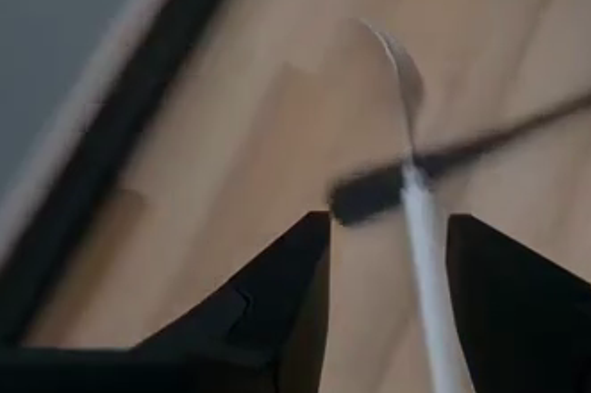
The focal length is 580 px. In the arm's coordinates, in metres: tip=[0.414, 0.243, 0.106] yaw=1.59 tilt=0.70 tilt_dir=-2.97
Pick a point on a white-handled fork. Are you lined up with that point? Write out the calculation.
White-handled fork: pixel (418, 256)
Going straight down, the gripper lands at: (414, 296)
Offset right in the image ≈ 0.002 m
Offset up in the image ≈ 0.014 m
Image right, in the arm's axes = (cos(yaw), sin(yaw)) = (cos(1.59), sin(1.59)) = (-0.019, 1.000)
Image up, in the arm's axes = (-sin(yaw), cos(yaw)) = (-1.000, -0.019)
Move = offset right × image right + offset up × image up = 0.002 × (-0.019, 1.000) + 0.014 × (-1.000, -0.019) = (-0.014, 0.002) m
Target = tip + move = (0.414, 0.243) + (-0.014, 0.002) = (0.400, 0.245) m
Distance to move = √((-0.014)² + 0.002²) = 0.014 m
Lined up (within 0.02 m)? 0.014 < 0.02, so yes
